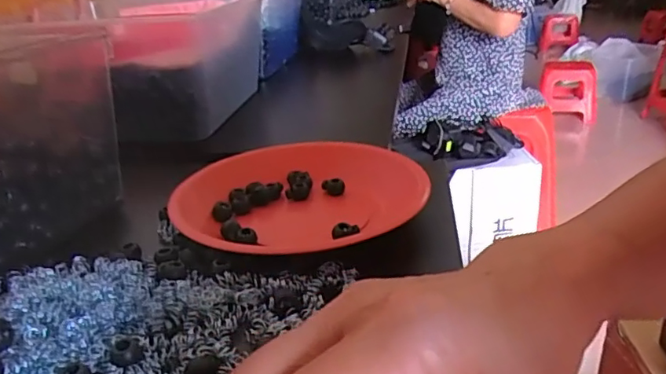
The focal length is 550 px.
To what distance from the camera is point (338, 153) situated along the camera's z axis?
1.618 feet

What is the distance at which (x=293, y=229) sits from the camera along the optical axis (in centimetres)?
44.7

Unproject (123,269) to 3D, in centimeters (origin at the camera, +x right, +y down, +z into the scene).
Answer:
(-12.6, 5.0, 33.1)

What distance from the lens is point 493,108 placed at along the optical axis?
1614 mm

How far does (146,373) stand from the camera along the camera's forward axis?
270mm

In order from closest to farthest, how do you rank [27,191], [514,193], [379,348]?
[379,348] → [27,191] → [514,193]

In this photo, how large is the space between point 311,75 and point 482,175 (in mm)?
488

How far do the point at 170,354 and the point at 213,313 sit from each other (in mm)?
34

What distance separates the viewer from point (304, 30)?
3.671ft

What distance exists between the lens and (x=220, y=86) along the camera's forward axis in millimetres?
710

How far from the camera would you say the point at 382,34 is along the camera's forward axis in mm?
1112

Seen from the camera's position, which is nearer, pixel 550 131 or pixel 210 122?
pixel 210 122

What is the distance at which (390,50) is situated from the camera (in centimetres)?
112.7

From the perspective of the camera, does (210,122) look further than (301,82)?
No

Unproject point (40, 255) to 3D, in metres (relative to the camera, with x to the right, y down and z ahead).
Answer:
(-0.215, 0.051, 0.403)

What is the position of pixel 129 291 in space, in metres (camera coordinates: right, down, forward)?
(-0.118, 0.061, 0.319)

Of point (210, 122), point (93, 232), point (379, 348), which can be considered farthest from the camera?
point (210, 122)

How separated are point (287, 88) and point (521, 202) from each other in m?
0.665

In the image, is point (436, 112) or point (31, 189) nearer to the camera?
point (31, 189)

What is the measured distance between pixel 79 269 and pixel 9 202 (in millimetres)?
76

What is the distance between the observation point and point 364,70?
3.596 feet

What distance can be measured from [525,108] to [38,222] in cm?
154.6
